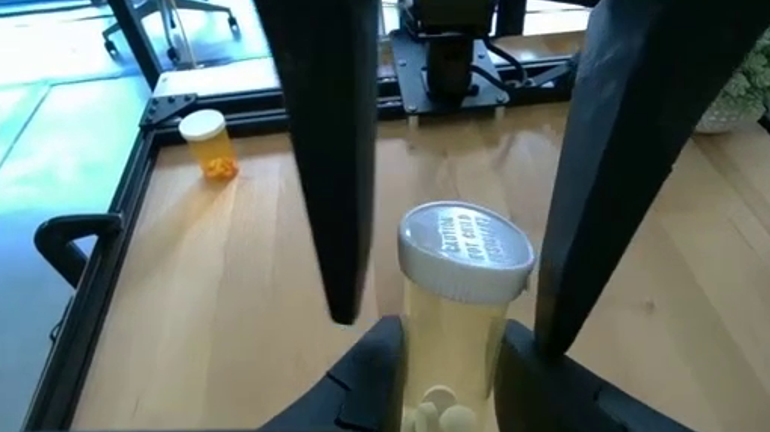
Edge to edge, how wide is the orange bottle seen at (207, 144)? -> Side to side, the width of the orange bottle seen at (207, 144) is about 4.2 cm.
Roughly how far is the medicine bottle seen at (455, 364) from the orange bottle seen at (207, 144) in the actual scene? -> The direct distance between the medicine bottle seen at (455, 364) and the orange bottle seen at (207, 144) works out to 49.1 cm.
Along whichever side is longest, how long is the orange bottle seen at (207, 144)? -> End to end, the orange bottle seen at (207, 144) spans about 7.9 cm.
Work out how far the medicine bottle seen at (455, 364) is from the camera's viewpoint. -> The medicine bottle seen at (455, 364) sits 9.5 cm from the camera.
